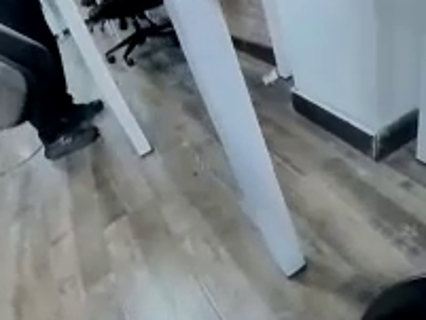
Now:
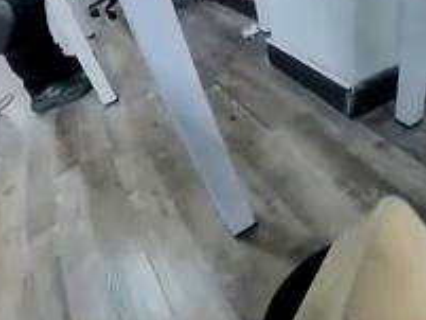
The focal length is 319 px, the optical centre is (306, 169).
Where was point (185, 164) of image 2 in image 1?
[230, 211]
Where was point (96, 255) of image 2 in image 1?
[158, 302]
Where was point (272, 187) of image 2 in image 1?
[314, 230]
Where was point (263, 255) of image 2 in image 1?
[315, 293]
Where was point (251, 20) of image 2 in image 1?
[270, 66]
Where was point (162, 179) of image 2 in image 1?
[210, 226]
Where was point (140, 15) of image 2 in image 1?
[223, 108]
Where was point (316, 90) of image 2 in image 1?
[343, 136]
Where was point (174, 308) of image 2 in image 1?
out of view
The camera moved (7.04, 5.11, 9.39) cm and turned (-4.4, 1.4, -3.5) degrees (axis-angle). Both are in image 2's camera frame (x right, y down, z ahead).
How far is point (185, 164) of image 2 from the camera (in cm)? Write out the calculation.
Match in image 1: (230, 211)
Lens distortion: too large to triangulate
Depth by eye ≈ 79.6 cm
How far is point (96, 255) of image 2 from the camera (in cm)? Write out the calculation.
Match in image 1: (158, 302)
Lens distortion: too large to triangulate
Depth by eye ≈ 62.3 cm
